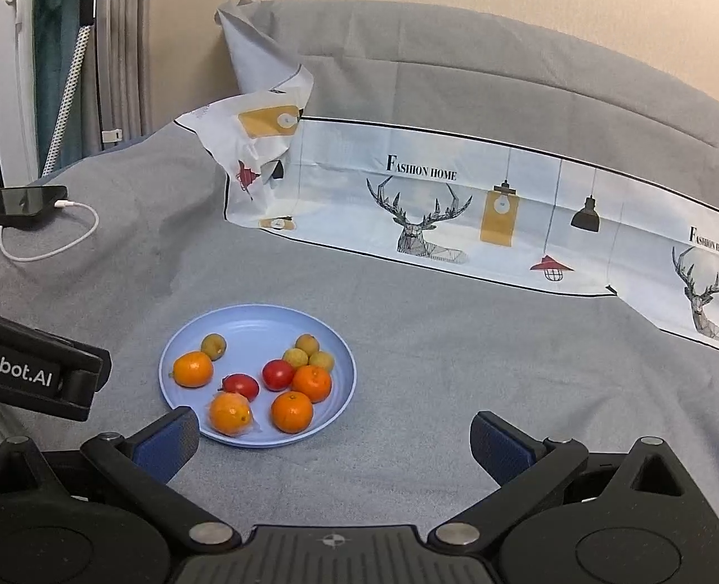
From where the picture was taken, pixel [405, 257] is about 66.3 centimeters away.
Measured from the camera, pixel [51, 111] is 73.6 centimeters away.
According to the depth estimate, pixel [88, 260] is 36.5 centimeters from the camera.
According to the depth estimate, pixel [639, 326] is 53.9 centimeters from the camera.
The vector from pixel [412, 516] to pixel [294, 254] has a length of 42.6 centimeters.
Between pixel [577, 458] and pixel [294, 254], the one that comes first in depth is pixel [577, 458].
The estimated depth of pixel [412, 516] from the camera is 30.1 centimeters.
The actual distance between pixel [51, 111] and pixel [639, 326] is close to 127.5 centimeters.
